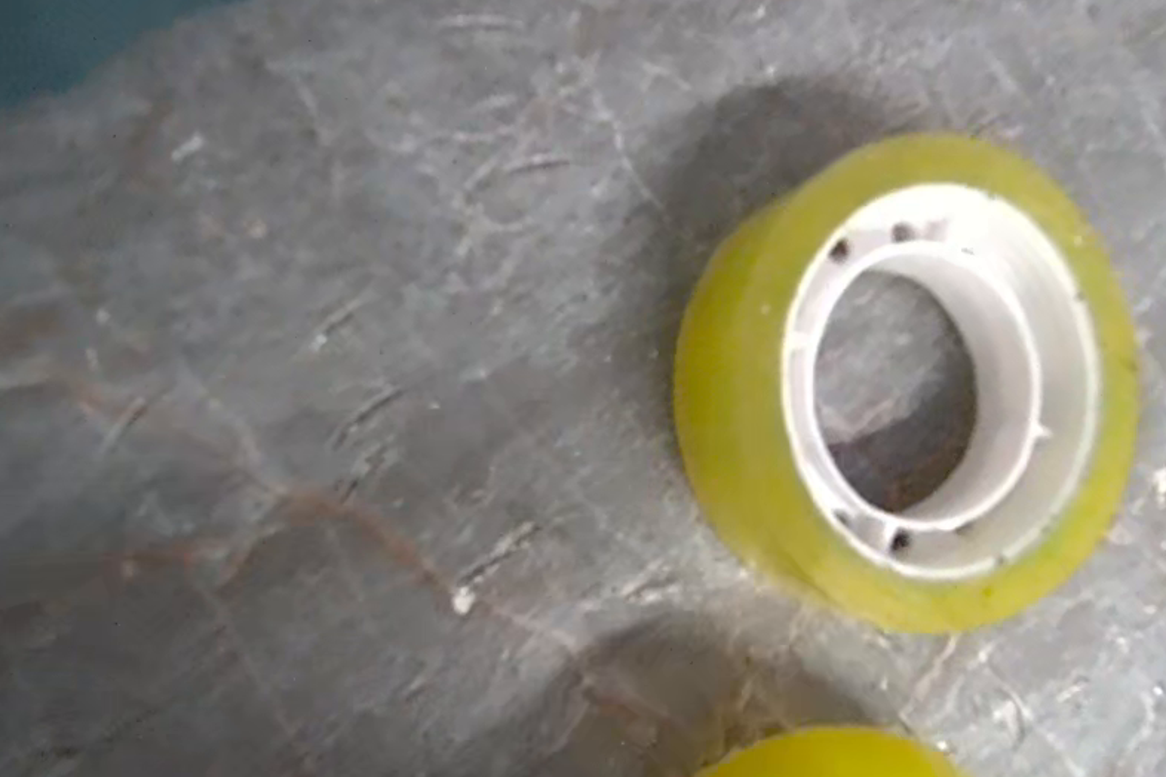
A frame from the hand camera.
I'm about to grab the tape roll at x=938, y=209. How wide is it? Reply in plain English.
From the image, the width of the tape roll at x=938, y=209 is estimated at 4.7 cm.
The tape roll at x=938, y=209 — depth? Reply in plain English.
Measured from the camera, the tape roll at x=938, y=209 is 9.8 cm away.
